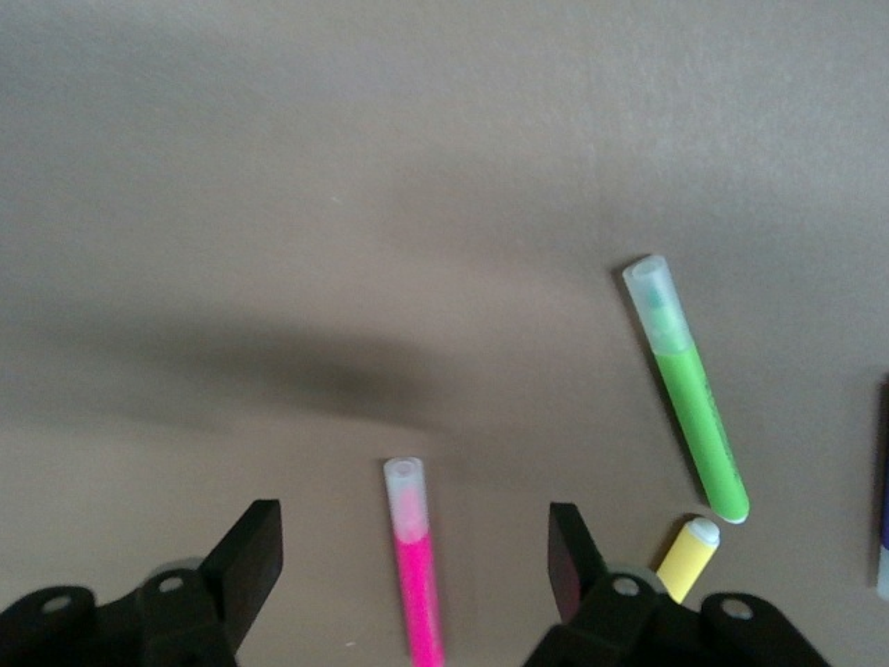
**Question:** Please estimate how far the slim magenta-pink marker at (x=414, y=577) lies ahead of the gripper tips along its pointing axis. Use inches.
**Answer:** 3.0 inches

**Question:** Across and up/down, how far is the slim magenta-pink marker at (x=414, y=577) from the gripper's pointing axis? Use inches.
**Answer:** left: 0.2 inches / down: 2.1 inches

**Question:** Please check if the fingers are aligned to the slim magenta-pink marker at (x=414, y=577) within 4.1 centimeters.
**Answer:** no

